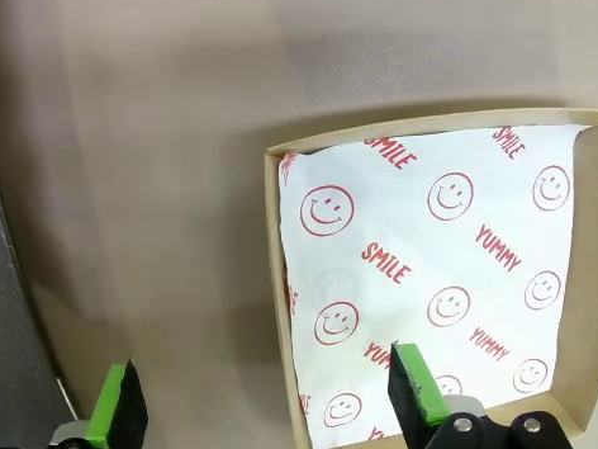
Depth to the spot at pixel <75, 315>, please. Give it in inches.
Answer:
about 6.2 inches
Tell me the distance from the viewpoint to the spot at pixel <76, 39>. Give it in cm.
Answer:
about 12.9 centimetres
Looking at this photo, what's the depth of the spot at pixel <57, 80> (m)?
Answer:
about 0.132 metres
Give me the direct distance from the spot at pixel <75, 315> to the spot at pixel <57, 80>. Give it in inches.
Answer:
about 3.4 inches
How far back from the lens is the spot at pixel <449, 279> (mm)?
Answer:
about 171 millimetres
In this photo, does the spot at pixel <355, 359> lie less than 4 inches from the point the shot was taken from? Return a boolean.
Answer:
false
